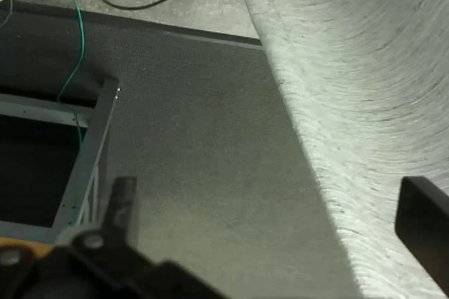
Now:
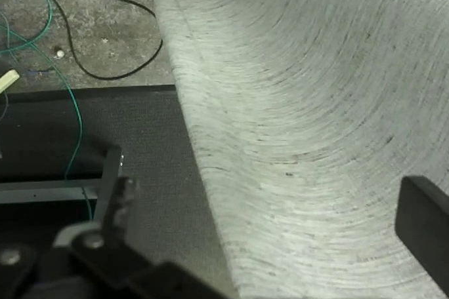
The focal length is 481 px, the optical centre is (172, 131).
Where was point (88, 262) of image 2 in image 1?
on the gripper
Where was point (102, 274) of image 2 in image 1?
on the gripper
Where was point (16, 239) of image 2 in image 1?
out of view
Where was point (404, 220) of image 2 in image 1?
on the gripper
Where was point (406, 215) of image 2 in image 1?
on the gripper
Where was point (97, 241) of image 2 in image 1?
on the gripper
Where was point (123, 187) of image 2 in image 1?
on the gripper
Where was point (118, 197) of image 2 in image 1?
on the gripper
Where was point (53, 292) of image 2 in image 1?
on the gripper
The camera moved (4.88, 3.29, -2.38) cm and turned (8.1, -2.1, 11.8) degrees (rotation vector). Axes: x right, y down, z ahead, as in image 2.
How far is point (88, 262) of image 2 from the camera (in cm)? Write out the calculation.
Same point in image 1: it moves with the camera, so can't triangulate
Depth by eye: about 10.7 cm
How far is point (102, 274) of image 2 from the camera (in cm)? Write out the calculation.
Same point in image 1: it moves with the camera, so can't triangulate
Depth by eye: about 10.3 cm
